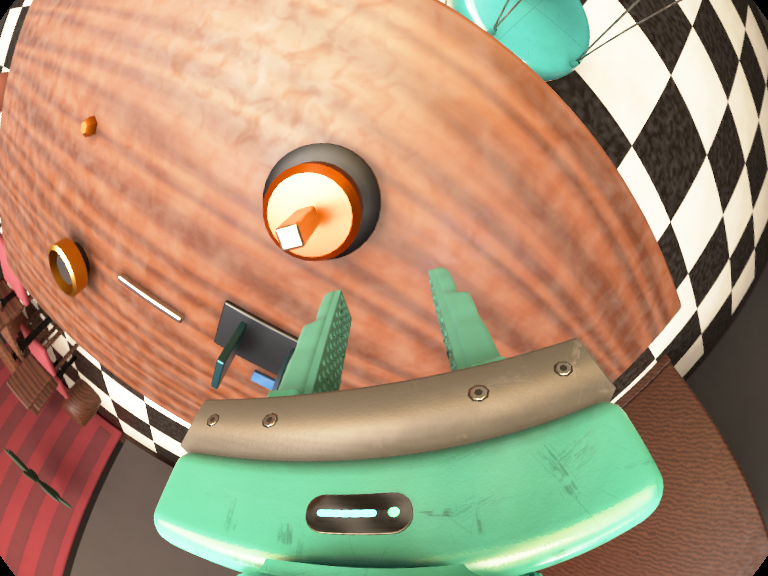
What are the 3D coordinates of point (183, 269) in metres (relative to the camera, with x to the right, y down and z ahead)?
(-0.303, -0.028, 0.351)

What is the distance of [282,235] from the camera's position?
0.656 ft

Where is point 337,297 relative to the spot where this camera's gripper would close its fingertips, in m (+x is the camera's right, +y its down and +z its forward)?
(-0.026, 0.001, -0.010)

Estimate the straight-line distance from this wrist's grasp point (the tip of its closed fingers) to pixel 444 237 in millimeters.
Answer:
203

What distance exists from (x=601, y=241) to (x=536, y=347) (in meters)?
0.21

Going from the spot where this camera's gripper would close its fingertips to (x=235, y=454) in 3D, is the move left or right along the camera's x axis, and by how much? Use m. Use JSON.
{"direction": "left", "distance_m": 0.038}

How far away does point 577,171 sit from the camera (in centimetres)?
28.0

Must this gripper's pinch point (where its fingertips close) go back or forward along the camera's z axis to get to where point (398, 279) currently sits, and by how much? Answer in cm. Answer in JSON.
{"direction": "forward", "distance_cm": 20.8}

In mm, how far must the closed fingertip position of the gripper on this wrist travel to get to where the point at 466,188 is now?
211

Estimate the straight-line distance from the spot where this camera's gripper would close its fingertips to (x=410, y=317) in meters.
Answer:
0.24

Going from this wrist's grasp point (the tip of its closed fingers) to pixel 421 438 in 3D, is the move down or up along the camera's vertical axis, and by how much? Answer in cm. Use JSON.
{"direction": "down", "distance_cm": 2.5}

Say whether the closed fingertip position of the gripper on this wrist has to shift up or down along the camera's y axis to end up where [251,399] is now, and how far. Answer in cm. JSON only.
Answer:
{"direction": "down", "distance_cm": 2.7}

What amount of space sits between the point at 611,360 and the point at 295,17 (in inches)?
31.00

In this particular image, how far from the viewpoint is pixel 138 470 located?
221.8 centimetres

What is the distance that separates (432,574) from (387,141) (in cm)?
32.0

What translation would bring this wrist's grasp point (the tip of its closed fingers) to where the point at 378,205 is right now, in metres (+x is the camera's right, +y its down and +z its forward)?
(-0.008, -0.093, 0.143)

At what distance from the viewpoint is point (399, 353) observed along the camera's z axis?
1.397 ft

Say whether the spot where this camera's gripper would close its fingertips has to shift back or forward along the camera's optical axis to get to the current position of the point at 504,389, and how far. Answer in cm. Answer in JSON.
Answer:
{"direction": "back", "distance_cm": 9.9}

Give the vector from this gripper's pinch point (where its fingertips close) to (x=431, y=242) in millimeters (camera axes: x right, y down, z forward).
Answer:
(55, -59, 182)

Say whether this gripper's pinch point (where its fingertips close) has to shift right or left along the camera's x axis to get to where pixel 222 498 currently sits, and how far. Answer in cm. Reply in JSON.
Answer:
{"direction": "left", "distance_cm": 3.7}
